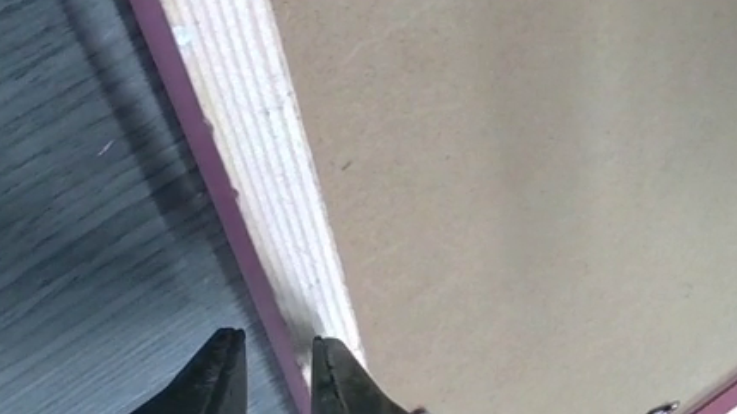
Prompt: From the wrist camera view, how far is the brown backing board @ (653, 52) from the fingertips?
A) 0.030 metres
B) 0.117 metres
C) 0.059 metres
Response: B

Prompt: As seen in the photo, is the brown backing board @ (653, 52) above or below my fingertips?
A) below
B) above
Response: B

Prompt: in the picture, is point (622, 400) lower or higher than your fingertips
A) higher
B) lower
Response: B

